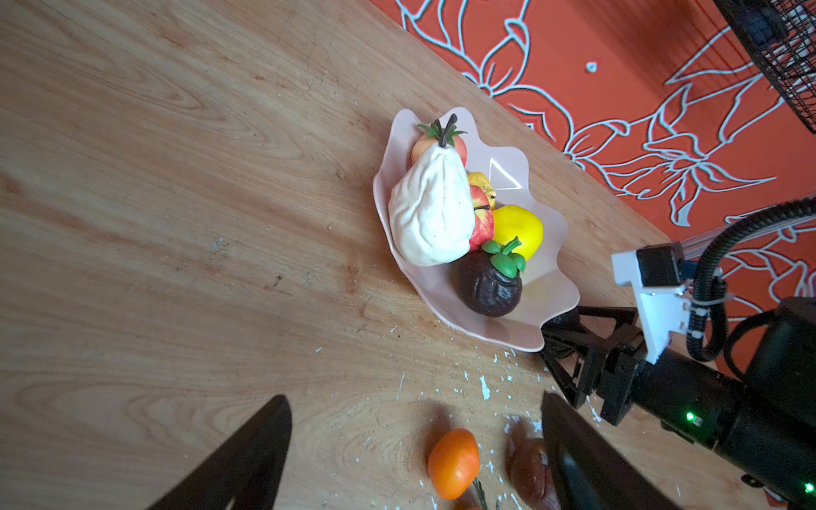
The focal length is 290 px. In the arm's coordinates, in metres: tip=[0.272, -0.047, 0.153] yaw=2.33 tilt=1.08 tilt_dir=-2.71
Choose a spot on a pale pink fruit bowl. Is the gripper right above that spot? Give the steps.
Pale pink fruit bowl: pixel (508, 170)
Going straight down, the gripper lands at: (311, 415)
Error right in the picture ≈ 0.189 m
Error up in the picture ≈ 0.255 m
Picture right, in the arm's axes = (cos(yaw), sin(yaw)) = (cos(2.33), sin(2.33)) = (-0.688, 0.725)
Picture up, in the arm's axes = (-sin(yaw), cos(yaw)) = (-0.725, -0.688)
Move = error right × picture right + error up × picture up = 0.189 × (-0.688, 0.725) + 0.255 × (-0.725, -0.688) = (-0.315, -0.038) m
Goal = tip + move = (0.272, -0.047) + (-0.315, -0.038) = (-0.043, -0.085) m
Length of the move = √((-0.315)² + (-0.038)²) = 0.317 m
Lined up (within 0.02 m)? 0.317 ≥ 0.02, so no
